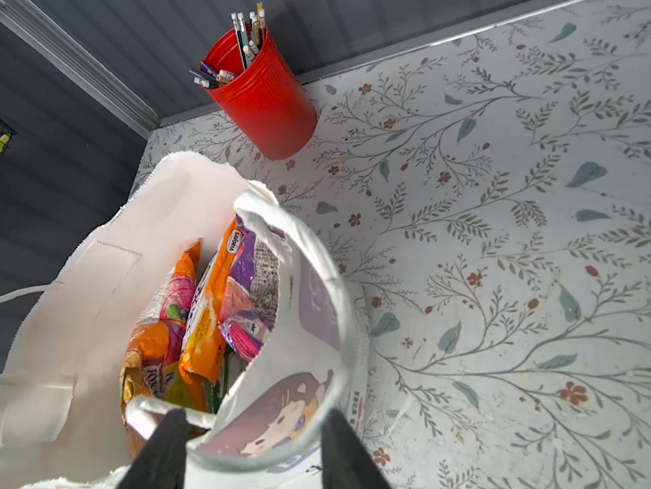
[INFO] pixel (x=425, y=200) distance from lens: 428 mm
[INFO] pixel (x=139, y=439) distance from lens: 158 mm
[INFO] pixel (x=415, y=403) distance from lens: 361 mm
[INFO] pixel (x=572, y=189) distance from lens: 378 mm
